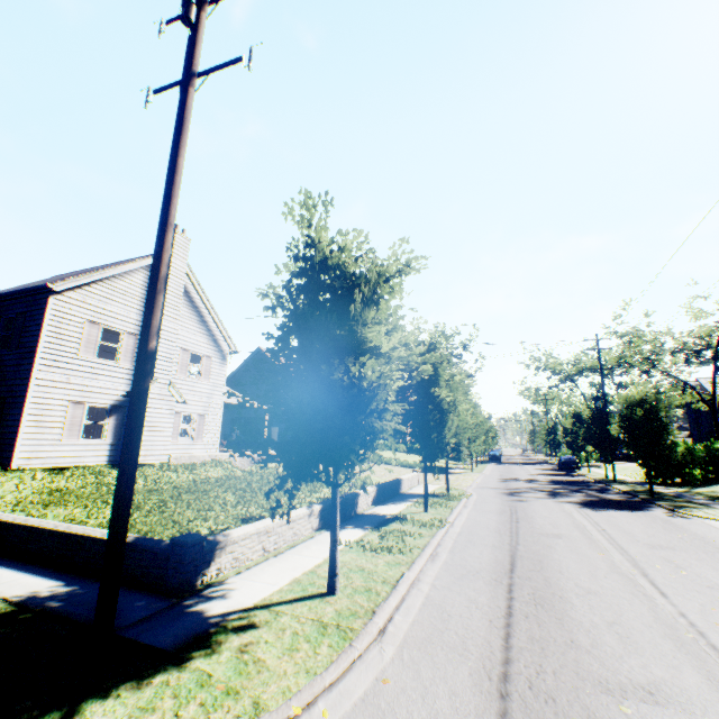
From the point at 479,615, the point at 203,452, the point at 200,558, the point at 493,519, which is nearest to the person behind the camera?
the point at 479,615

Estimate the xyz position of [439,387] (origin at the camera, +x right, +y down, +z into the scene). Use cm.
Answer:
(337, 115, 1506)

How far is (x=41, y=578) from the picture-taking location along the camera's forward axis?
682 centimetres

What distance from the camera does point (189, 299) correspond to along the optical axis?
20.8 m

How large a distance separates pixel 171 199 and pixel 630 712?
885cm

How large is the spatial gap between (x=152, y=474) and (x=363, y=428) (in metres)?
15.0

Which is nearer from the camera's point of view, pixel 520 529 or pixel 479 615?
pixel 479 615

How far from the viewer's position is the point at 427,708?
12.6 ft

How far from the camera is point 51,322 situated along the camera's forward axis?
14.3 metres

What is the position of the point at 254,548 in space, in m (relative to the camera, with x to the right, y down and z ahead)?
(-2.37, 4.27, 8.11)

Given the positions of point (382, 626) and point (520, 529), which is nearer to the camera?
point (382, 626)

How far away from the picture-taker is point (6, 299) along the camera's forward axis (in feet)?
50.0

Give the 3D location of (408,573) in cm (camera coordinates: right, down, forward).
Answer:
(102, 446, 749)

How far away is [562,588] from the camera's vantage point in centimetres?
718

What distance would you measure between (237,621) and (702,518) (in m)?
18.4

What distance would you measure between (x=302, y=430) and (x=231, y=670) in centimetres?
320

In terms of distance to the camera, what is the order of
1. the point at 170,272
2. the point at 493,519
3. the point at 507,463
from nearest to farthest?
the point at 493,519 → the point at 170,272 → the point at 507,463

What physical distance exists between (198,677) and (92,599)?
10.7 feet

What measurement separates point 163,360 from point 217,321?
15.6ft

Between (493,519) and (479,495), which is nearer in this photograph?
(493,519)

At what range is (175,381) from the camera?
1959 cm

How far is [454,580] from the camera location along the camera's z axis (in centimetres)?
750

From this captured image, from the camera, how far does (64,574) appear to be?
276 inches
